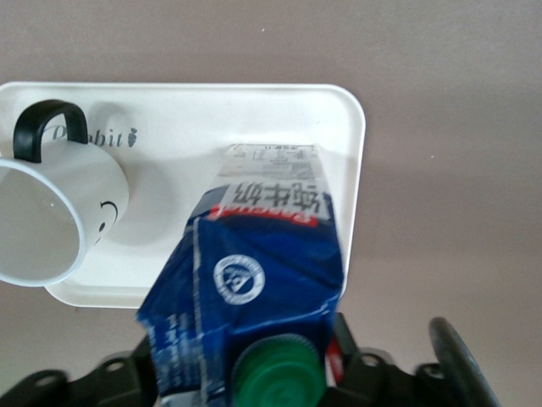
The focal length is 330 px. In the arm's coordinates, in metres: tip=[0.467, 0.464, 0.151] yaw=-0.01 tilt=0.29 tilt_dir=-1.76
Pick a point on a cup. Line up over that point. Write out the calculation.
Cup: pixel (51, 220)
Where the gripper would land: (268, 206)
Gap right in the picture ≈ -0.188 m
Gap up in the picture ≈ -0.003 m
Picture right, in the arm's axes = (cos(yaw), sin(yaw)) = (cos(-0.01), sin(-0.01)) = (1.000, -0.010)
Picture up, in the arm's axes = (-sin(yaw), cos(yaw)) = (0.010, 1.000)
Move = gap right * picture right + gap up * picture up = -0.188 * (1.000, -0.010) + (-0.003) * (0.010, 1.000) = (-0.188, -0.001) m
Goal = tip + move = (0.467, 0.464) + (-0.188, -0.001) = (0.279, 0.463) m
Distance to move = sqrt((-0.188)^2 + (-0.001)^2) = 0.188 m
Already lined up (within 0.02 m)? 0.188 >= 0.02, so no
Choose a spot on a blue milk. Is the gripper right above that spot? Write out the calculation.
Blue milk: pixel (255, 255)
Where the gripper would land: (268, 206)
Gap right in the picture ≈ 0.006 m (as if seen from straight overhead; perspective puts the point's pixel left of the landing spot)
Gap up in the picture ≈ 0.062 m (as if seen from straight overhead; perspective puts the point's pixel below the landing spot)
Picture right, in the arm's axes = (cos(yaw), sin(yaw)) = (cos(-0.01), sin(-0.01)) = (1.000, -0.010)
Picture up, in the arm's axes = (-sin(yaw), cos(yaw)) = (0.010, 1.000)
Move = gap right * picture right + gap up * picture up = 0.006 * (1.000, -0.010) + 0.062 * (0.010, 1.000) = (0.007, 0.062) m
Goal = tip + move = (0.467, 0.464) + (0.007, 0.062) = (0.474, 0.526) m
Distance to move = sqrt(0.007^2 + 0.062^2) = 0.062 m
Lined up (within 0.02 m)? 0.062 >= 0.02, so no
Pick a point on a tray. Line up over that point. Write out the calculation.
Tray: pixel (339, 127)
Where the gripper would land: (268, 206)
Gap right in the picture ≈ 0.059 m
Gap up in the picture ≈ 0.073 m
Picture right, in the arm's axes = (cos(yaw), sin(yaw)) = (cos(-0.01), sin(-0.01)) = (1.000, -0.010)
Picture up, in the arm's axes = (-sin(yaw), cos(yaw)) = (0.010, 1.000)
Move = gap right * picture right + gap up * picture up = 0.059 * (1.000, -0.010) + 0.073 * (0.010, 1.000) = (0.060, 0.072) m
Goal = tip + move = (0.467, 0.464) + (0.060, 0.072) = (0.527, 0.536) m
Distance to move = sqrt(0.060^2 + 0.072^2) = 0.094 m
Already lined up (within 0.02 m)? 0.094 >= 0.02, so no
